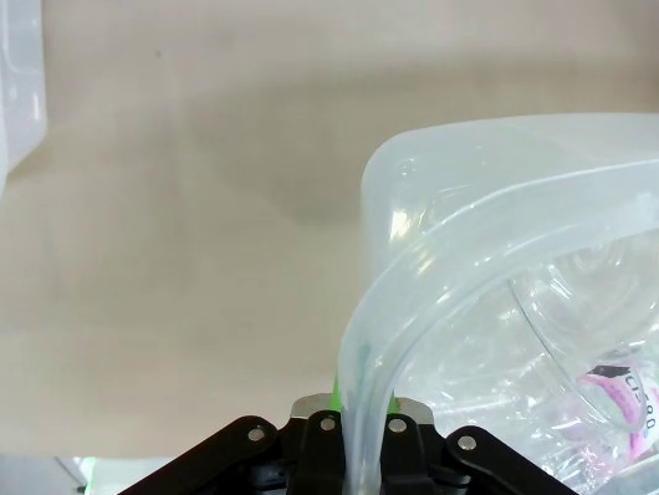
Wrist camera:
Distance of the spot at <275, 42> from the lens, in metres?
0.251
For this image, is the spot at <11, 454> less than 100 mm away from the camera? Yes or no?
No
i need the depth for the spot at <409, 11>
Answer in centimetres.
25.2
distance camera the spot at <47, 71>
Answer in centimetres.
23.5
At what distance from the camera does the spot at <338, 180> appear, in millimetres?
292
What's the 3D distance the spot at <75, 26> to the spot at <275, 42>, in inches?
5.1
